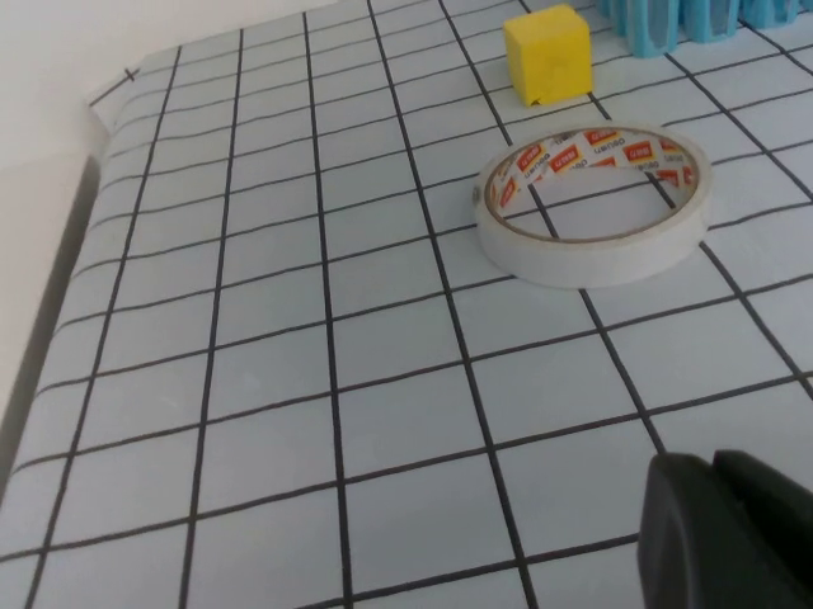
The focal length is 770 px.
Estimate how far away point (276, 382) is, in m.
0.296
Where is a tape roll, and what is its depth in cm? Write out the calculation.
Position in the image: (628, 256)
Opposite edges: (478, 222), (709, 189)
Apparent size = √((709 − 478)² + (222 − 189)²) = 233 px
True size ≈ 9.0 cm
Distance = focal length × true size ÷ apparent size = 770 × 9.0 ÷ 233 = 29.7 cm
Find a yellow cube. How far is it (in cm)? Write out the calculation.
Position in the image: (546, 41)
Opposite edges: (508, 63), (589, 47)
Apparent size = √((589 − 508)² + (63 − 47)²) = 83 px
True size ≈ 4.4 cm
Distance = focal length × true size ÷ apparent size = 770 × 4.4 ÷ 83 = 40.8 cm
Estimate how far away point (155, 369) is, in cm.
31.7
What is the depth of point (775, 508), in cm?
9.6
